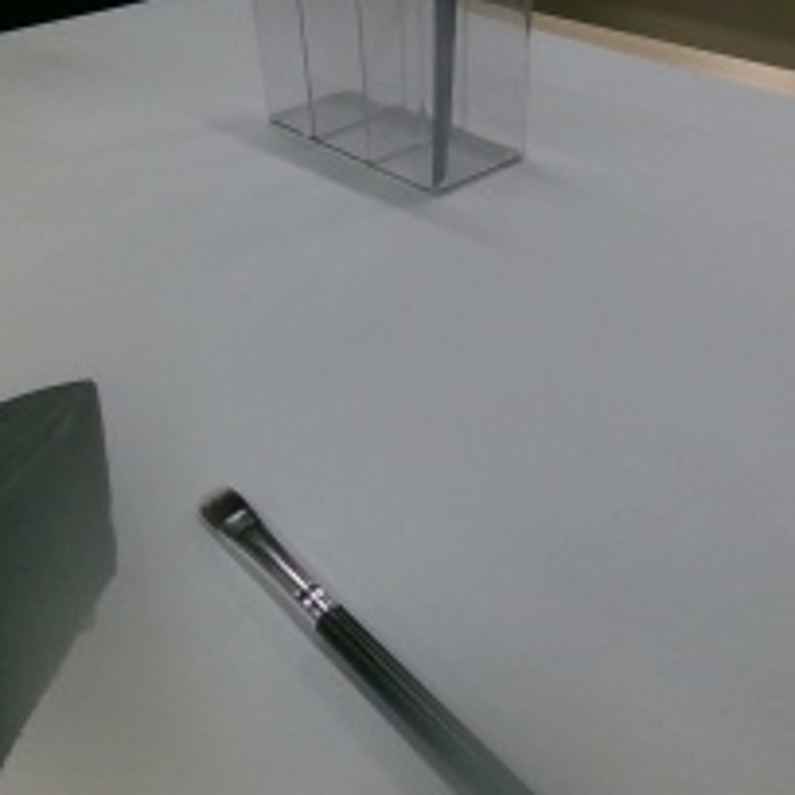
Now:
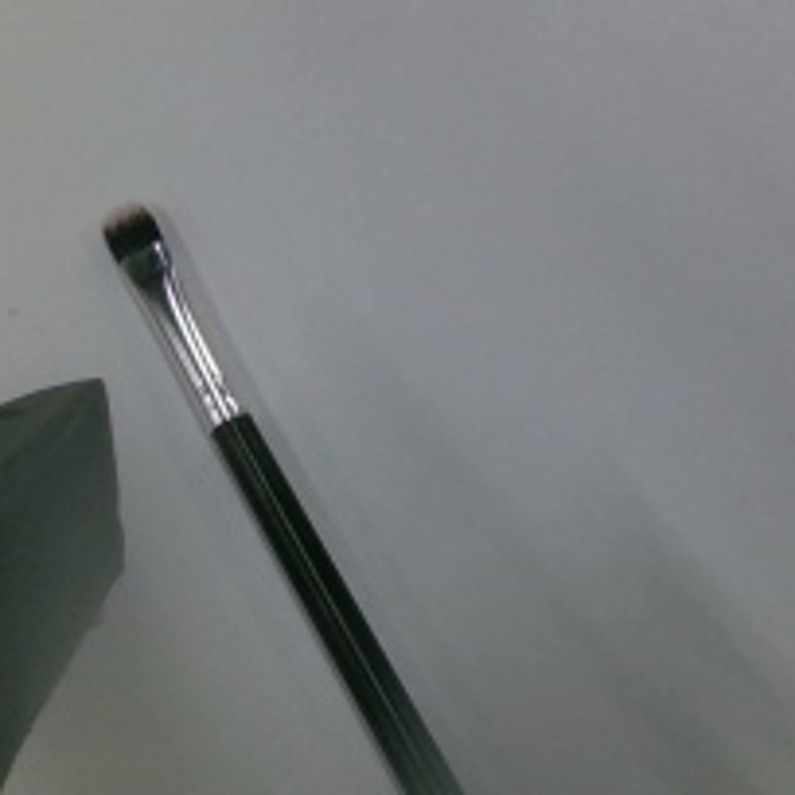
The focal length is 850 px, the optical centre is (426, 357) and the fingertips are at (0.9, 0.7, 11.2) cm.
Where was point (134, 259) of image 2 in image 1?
[226, 522]
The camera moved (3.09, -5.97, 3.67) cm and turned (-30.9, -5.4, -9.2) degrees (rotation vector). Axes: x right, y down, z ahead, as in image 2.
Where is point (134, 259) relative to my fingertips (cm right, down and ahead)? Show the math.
Match in image 1: (226, 522)
Lens distortion: small
With the camera's turn undone = (226, 522) rotated by (30.9, 5.4, 9.2) degrees = (316, 22)
Shift in y = 22 − 259 = -237 px
Pixels from centre = 22 − 357 = -335 px
Depth = (focal length × move down − pixels from centre × move ahead) / shift = (850 × (-5.97) − (-335) × 3.67) / (-237) = (-5074.5 − (-1229.45)) / (-237) = -3845.05 / (-237) = 16.2 cm
Right of the camera = (x − centre x) × depth / focal length = (134 − 426) × 16.2 / 850 = -5.6 cm
Down from the camera = (y − centre y) × depth / focal length = (259 − 357) × 16.2 / 850 = -1.9 cm
From the fingertips = (right, down, depth) − fingertips = (-5.6, -1.9, 16.2) − (0.9, 0.7, 11.2) = (-6.5, -2.6, 5.0) cm
Between the fingers? no
